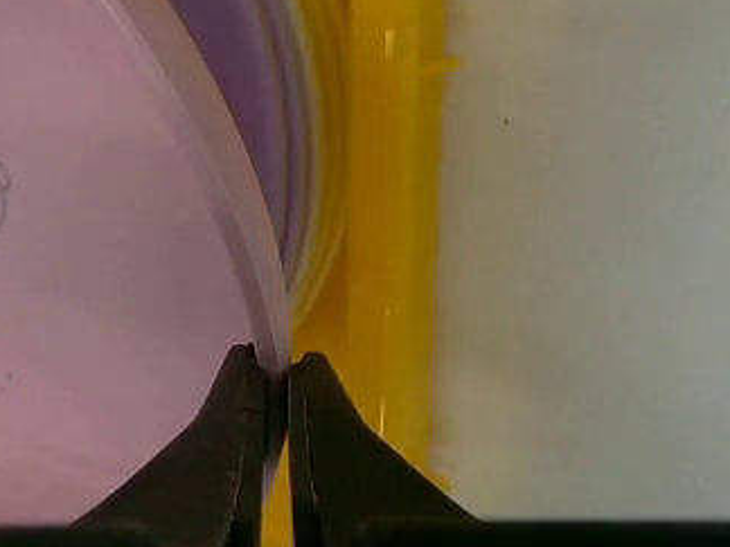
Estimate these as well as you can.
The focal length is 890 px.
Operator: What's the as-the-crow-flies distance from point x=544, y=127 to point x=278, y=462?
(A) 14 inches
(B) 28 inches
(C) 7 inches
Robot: (C)
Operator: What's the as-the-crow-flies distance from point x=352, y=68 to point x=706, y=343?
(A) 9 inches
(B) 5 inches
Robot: (B)
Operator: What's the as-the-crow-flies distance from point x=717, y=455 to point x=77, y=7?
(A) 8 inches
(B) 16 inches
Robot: (A)
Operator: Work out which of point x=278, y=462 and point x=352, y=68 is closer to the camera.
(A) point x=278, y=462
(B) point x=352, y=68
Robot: (A)
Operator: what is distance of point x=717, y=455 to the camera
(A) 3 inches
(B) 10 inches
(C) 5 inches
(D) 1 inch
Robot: (B)
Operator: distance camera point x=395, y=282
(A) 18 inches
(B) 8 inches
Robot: (B)
